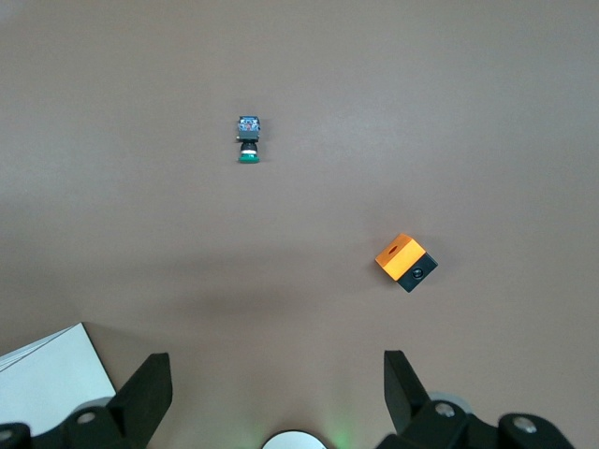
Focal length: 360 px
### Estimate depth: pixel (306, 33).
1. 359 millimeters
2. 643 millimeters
2. 643 millimeters

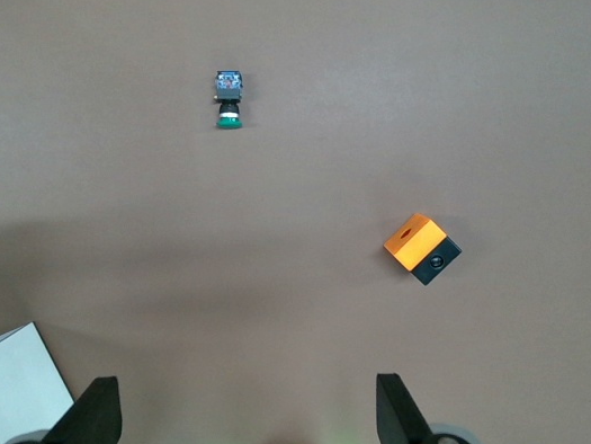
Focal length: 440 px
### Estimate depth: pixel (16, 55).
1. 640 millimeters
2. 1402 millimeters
1. 640 millimeters

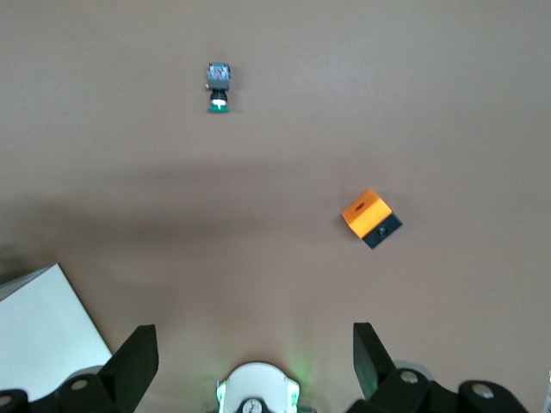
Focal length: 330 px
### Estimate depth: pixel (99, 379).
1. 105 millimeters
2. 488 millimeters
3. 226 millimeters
1. 105 millimeters

